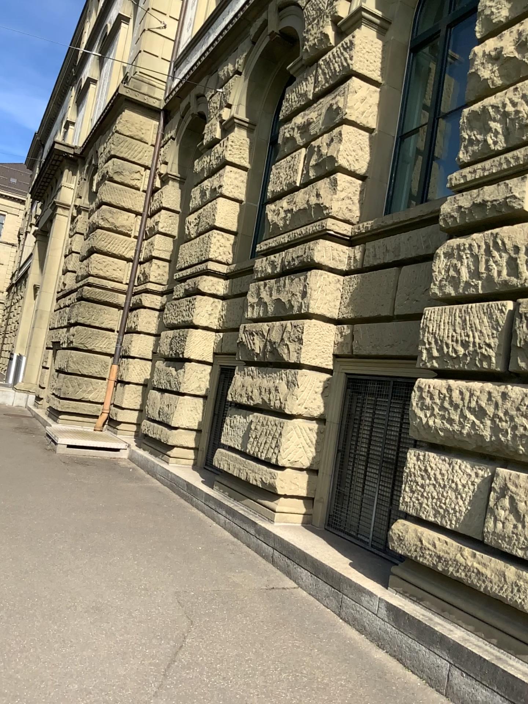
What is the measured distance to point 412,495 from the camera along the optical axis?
4.00m

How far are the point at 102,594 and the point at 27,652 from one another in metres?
0.80

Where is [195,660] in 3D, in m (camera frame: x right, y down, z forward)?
(-0.38, 1.75, 3.24)

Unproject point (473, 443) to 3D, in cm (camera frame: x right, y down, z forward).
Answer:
(131, 61, 365)

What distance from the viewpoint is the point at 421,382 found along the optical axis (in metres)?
4.06

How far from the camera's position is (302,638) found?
3.72 meters

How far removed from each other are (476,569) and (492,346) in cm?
133

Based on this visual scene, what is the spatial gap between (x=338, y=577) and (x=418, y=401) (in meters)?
1.48

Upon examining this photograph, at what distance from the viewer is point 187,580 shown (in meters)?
4.30

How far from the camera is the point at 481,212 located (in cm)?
400

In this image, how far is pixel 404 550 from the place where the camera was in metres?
3.91

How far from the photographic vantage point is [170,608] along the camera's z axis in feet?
12.5

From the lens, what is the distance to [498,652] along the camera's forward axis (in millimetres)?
3162

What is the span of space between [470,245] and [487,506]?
169 centimetres

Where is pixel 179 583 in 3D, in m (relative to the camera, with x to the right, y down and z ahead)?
(-0.61, 1.72, 4.22)

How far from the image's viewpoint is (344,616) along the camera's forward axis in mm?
4023
